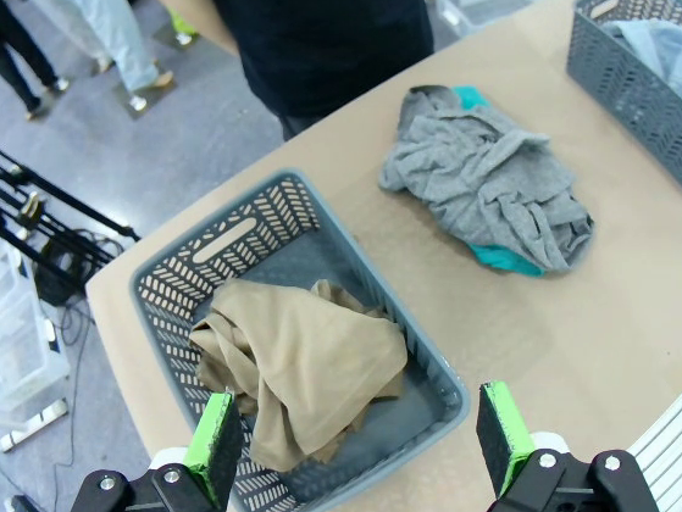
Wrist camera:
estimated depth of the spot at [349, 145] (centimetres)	59
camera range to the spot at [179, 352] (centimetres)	44
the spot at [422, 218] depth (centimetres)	54
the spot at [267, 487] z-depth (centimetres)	41
